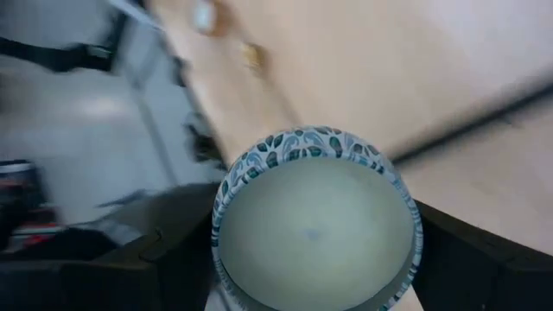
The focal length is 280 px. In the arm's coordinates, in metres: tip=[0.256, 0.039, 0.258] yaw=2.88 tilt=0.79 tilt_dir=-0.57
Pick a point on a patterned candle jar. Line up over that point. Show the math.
Patterned candle jar: pixel (315, 238)
Where the gripper would land: (304, 204)
Gap right in the picture ≈ 0.016 m
Gap up in the picture ≈ -0.004 m
Picture right, in the arm's axes = (cos(yaw), sin(yaw)) = (cos(2.88), sin(2.88)) = (-0.966, 0.259)
Picture up, in the arm's axes = (-sin(yaw), cos(yaw)) = (-0.259, -0.966)
Move = gap right × picture right + gap up × picture up = 0.016 × (-0.966, 0.259) + (-0.004) × (-0.259, -0.966) = (-0.014, 0.008) m
Target = tip + move = (0.256, 0.039) + (-0.014, 0.008) = (0.242, 0.047) m
Distance to move = √((-0.014)² + 0.008²) = 0.016 m
Lined up before the move (within 0.02 m)? 0.016 < 0.02, so yes
